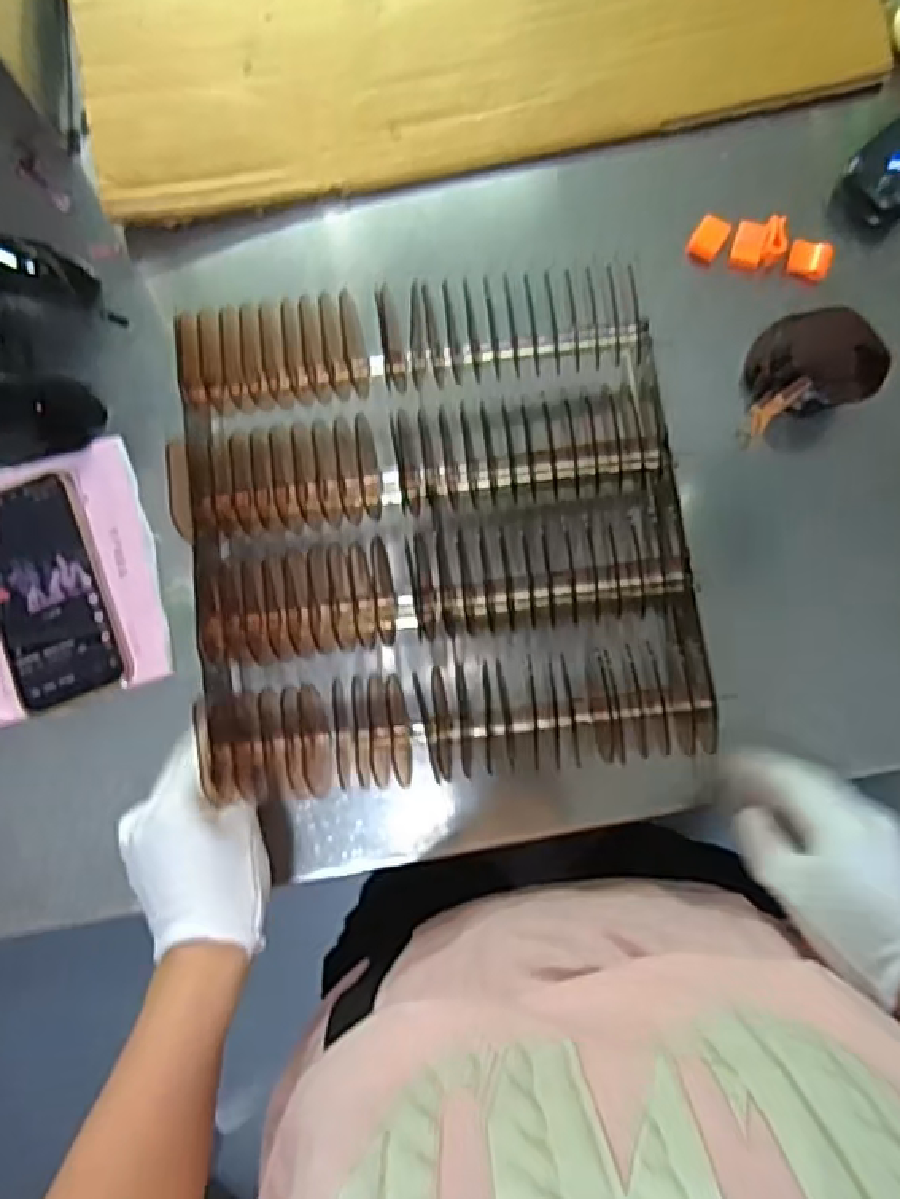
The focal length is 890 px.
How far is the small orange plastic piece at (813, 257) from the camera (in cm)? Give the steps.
Opposite edges: (788, 253), (832, 265)
True size ~ 3.1 cm
Apparent size = sqrt((832 - 788)**2 + (265 - 253)**2) = 46 px
Depth = focal length * true size / apparent size = 890 * 3.1 / 46 = 60.0 cm
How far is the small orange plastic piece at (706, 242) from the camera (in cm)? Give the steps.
Opposite edges: (720, 217), (695, 262)
True size ~ 3.6 cm
Apparent size = sqrt((720 - 695)**2 + (262 - 217)**2) = 51 px
Depth = focal length * true size / apparent size = 890 * 3.6 / 51 = 62.8 cm
